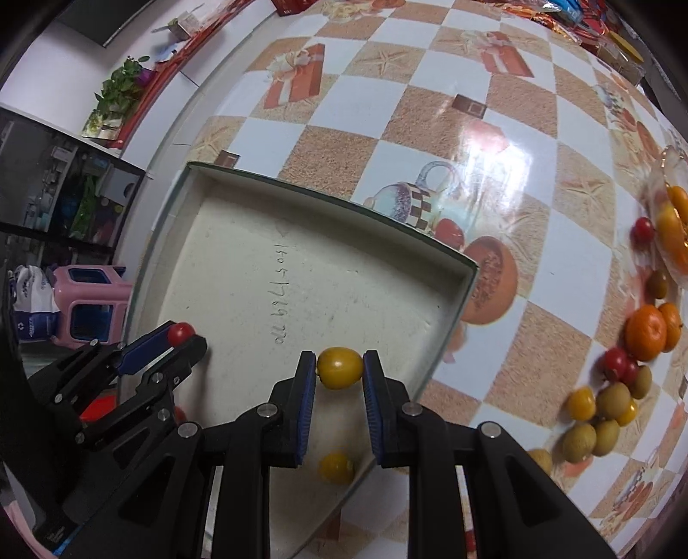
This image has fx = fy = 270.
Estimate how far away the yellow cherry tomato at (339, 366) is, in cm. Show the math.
Actual size ~ 1.9 cm
Edges: (337, 346), (343, 388)
Size in pixels = sqrt((343 - 337)**2 + (388 - 346)**2) = 42 px
Depth = focal length * actual size / size in pixels = 270 * 1.9 / 42 = 12.2 cm
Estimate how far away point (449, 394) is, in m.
0.137
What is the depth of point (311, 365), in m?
0.107
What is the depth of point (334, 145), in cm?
17.1
